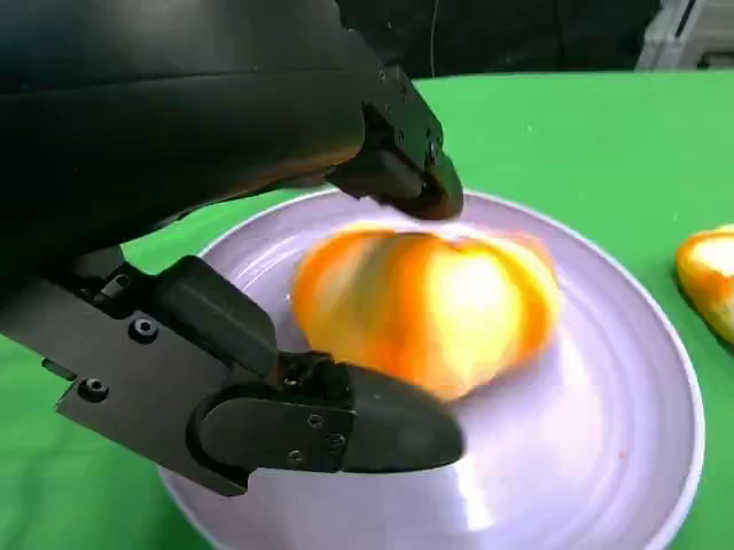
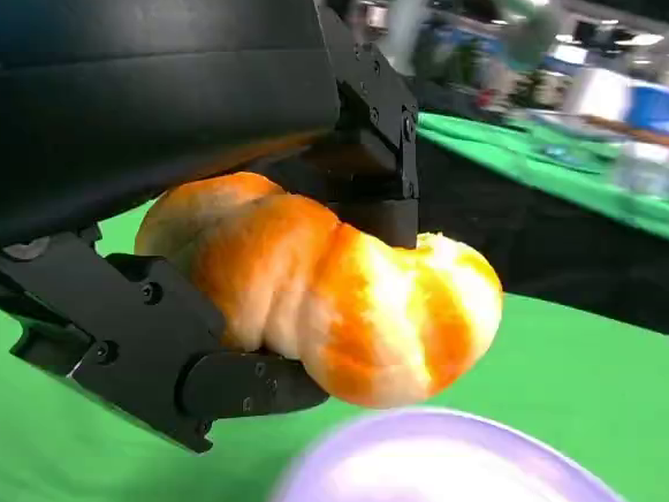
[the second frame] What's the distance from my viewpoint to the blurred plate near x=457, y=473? 9in
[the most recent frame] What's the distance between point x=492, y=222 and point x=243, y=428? 27in
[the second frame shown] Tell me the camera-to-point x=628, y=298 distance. 31in
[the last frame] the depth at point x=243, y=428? 10in
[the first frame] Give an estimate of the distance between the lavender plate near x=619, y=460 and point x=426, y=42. 30in
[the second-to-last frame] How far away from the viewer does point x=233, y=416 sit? 3in
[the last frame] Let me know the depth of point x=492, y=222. 32in
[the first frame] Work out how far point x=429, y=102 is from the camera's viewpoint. 16in
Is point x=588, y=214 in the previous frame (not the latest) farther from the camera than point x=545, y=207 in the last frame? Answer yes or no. No
